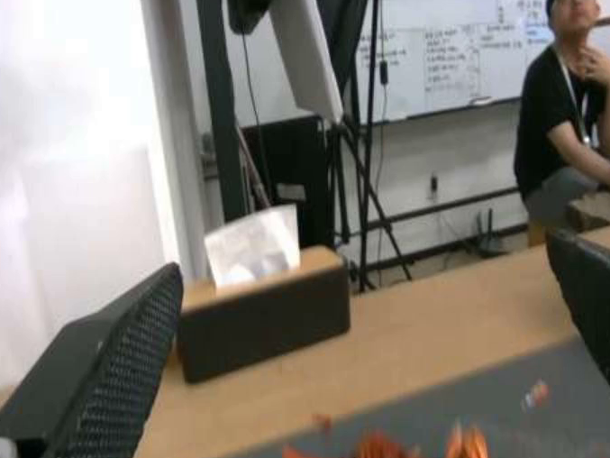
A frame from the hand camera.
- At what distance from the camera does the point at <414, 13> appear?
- Roughly 249.0 centimeters.
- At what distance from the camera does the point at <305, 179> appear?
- Roughly 266.2 centimeters.
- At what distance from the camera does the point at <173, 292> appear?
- Roughly 11.6 centimeters.
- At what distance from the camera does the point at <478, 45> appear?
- Roughly 258.5 centimeters.
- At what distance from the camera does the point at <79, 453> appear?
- Roughly 7.6 centimeters.
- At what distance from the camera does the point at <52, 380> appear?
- Roughly 8.2 centimeters.
